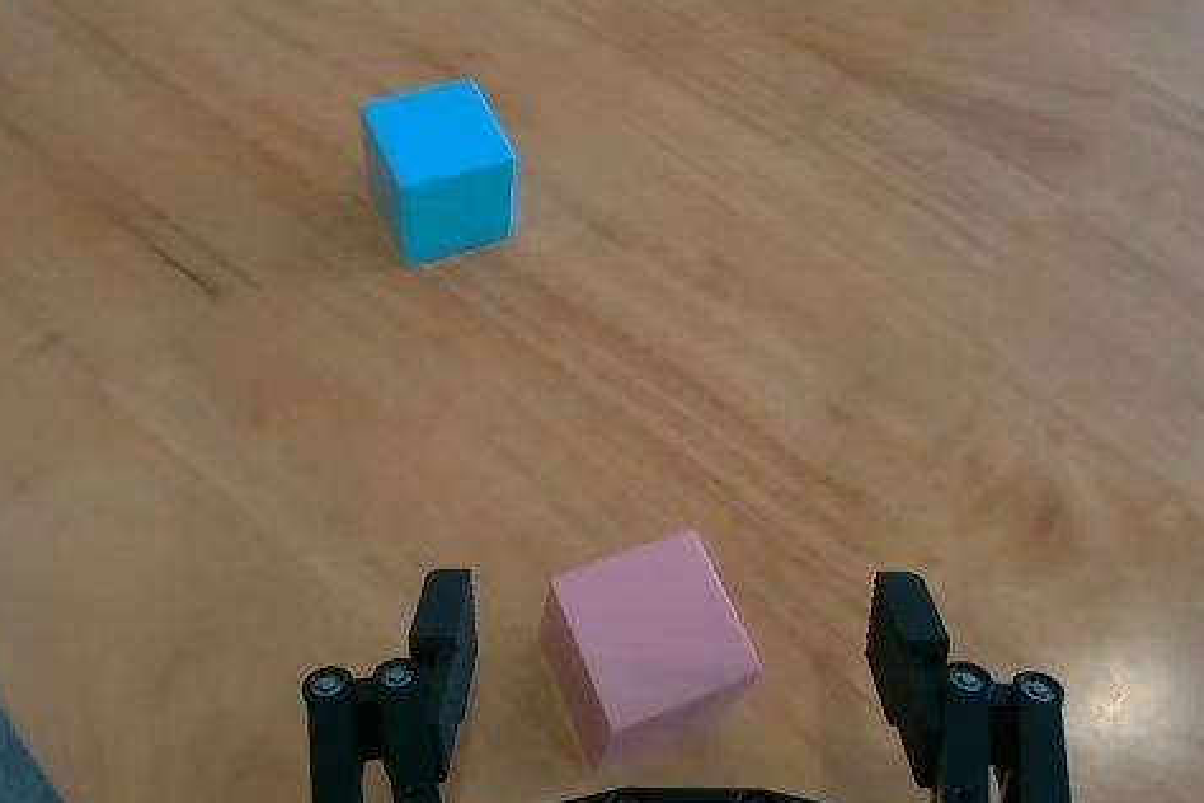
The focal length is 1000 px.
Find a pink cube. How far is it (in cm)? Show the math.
Pixel: (651, 641)
Opposite edges: (600, 560), (679, 717)
Apparent size = √((679 - 600)² + (717 - 560)²) = 176 px
Actual size ≈ 3.0 cm
Depth = focal length · actual size / apparent size = 1000 · 3.0 / 176 = 17.0 cm
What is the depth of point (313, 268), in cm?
25.4
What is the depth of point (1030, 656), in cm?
21.5
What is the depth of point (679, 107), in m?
0.31
